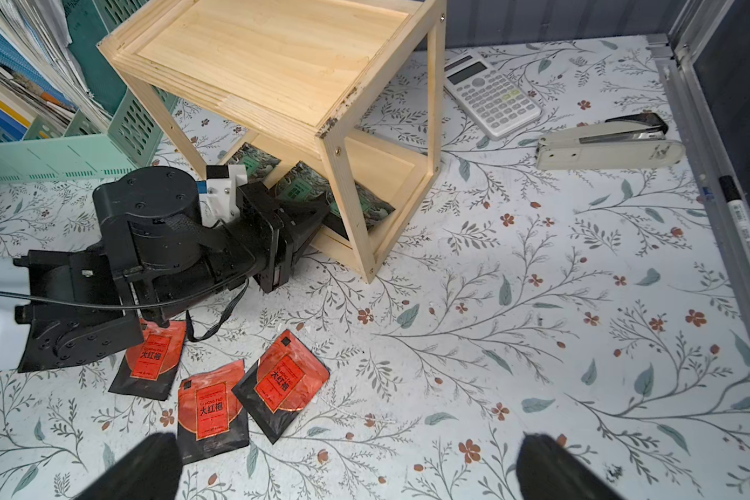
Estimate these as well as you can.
Before the grasp: does the stapler seen at column 621, row 143 fit within a 100 mm grip aperture? Answer in JSON.

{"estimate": true}

If you measured from the camera, would the stapler seen at column 621, row 143 or the calculator seen at column 495, row 102 be closer? Answer in JSON.

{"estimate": "stapler"}

I need the actual distance from the red-orange label seen at column 287, row 375 to the calculator seen at column 495, row 102, not the on-screen one. [millimeters] Answer in JSON.

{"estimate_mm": 449}

Camera distance of the red-orange label seen at column 287, row 375, in millimeters? Answer in JSON.

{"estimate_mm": 406}

